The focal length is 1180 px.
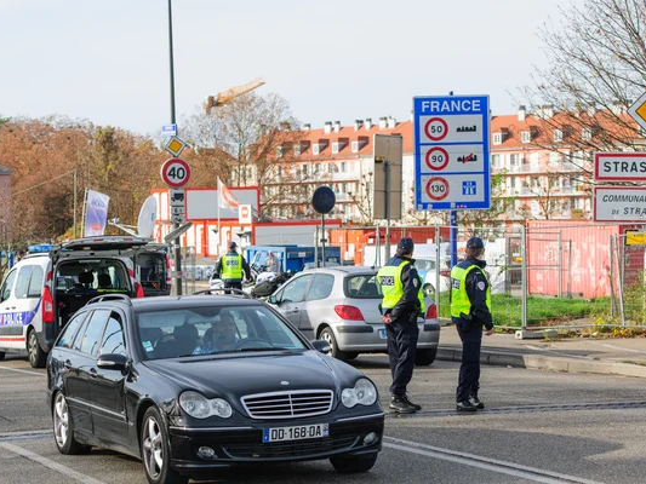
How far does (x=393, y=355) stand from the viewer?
12.1 metres

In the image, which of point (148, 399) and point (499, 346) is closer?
point (148, 399)

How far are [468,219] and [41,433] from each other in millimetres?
37934

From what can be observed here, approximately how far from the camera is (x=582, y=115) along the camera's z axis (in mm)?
27700

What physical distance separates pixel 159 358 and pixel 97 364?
0.54m

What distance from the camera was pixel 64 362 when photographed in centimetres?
1005

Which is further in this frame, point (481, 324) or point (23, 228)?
point (23, 228)

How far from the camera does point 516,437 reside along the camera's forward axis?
1016cm

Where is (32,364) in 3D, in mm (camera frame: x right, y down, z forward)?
(-4520, 1912, 18385)

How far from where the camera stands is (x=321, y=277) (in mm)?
17782

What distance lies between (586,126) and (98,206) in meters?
16.9

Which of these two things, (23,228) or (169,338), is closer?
(169,338)

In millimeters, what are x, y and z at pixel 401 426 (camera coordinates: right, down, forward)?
(733, 1721, 10996)

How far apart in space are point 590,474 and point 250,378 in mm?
2482

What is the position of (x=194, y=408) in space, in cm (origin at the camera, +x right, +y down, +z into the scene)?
(-85, 111, 787)

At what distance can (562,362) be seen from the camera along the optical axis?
16.6 metres

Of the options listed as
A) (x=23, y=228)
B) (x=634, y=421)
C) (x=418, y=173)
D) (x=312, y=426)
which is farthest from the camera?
(x=23, y=228)

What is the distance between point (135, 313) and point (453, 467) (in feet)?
8.93

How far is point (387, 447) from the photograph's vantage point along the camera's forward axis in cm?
977

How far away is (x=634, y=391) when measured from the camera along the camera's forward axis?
1365cm

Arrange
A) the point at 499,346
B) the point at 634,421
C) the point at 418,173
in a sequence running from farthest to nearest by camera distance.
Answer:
the point at 418,173 > the point at 499,346 > the point at 634,421

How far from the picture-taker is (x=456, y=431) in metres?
10.6

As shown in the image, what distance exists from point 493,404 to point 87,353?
476cm
